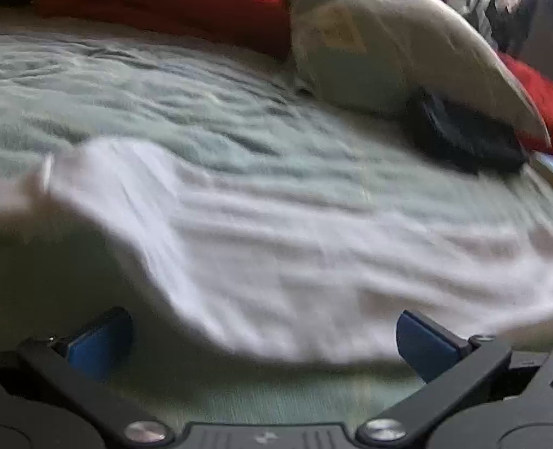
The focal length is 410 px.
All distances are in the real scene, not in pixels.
Q: how far apart the spot at pixel 152,349 and the spot at pixel 268,219
A: 106 mm
Q: How far are the spot at pixel 356,231 and the spot at pixel 340,206 from each other?
A: 31 mm
Q: Estimate depth: the spot at pixel 311,79.
A: 499 mm
Q: the depth at the spot at pixel 170,199?
A: 199 mm
Q: What's the camera depth reading for the spot at pixel 152,349?
A: 135 mm
Q: What's the camera's distance to the spot at pixel 356,231?
A: 242 mm
Q: How much is the distance from the spot at pixel 170,199 to the spot at pixel 418,138?
A: 355 mm
Q: camera distance: the spot at pixel 340,206 less than the spot at pixel 418,138? Reply YES or NO.
A: YES
